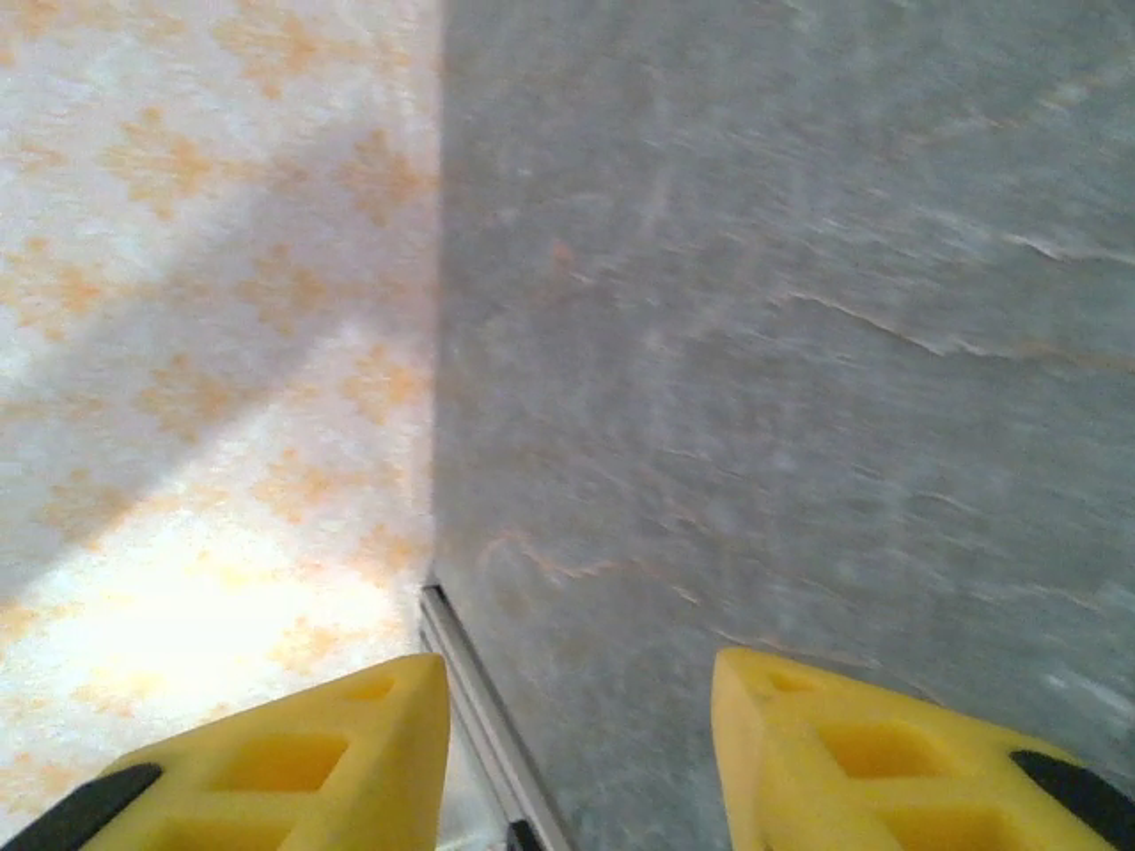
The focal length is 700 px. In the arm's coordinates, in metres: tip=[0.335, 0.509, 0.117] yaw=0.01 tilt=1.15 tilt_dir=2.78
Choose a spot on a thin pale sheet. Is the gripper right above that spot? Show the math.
Thin pale sheet: at (219, 167)
Where the gripper would land: (1015, 576)
Gap right in the image ≈ -0.387 m
Gap up in the image ≈ 0.148 m
Image right, in the arm's axes = (cos(yaw), sin(yaw)) = (cos(0.01), sin(0.01)) = (1.000, 0.010)
Image up, in the arm's axes = (-sin(yaw), cos(yaw)) = (-0.010, 1.000)
Move = gap right × image right + gap up × image up = -0.387 × (1.000, 0.010) + 0.148 × (-0.010, 1.000) = (-0.388, 0.144) m
Target = tip + move = (0.335, 0.509) + (-0.388, 0.144) = (-0.053, 0.653) m
Distance to move = √((-0.388)² + 0.144²) = 0.414 m
Lined up (within 0.02 m)? 0.414 ≥ 0.02, so no
